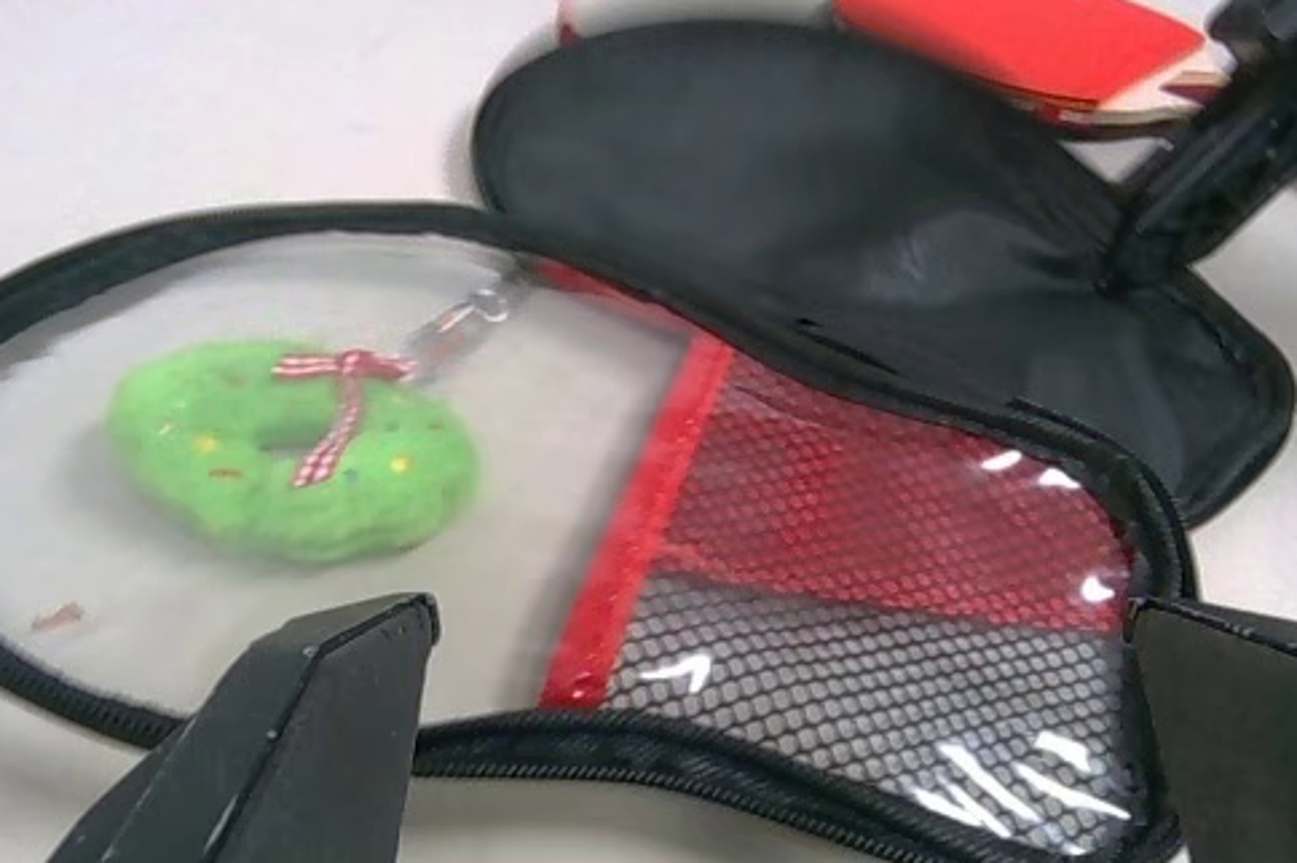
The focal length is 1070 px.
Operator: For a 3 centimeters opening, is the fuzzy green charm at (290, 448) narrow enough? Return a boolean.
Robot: False
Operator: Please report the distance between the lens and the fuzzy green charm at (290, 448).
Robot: Looks like 0.219 meters.
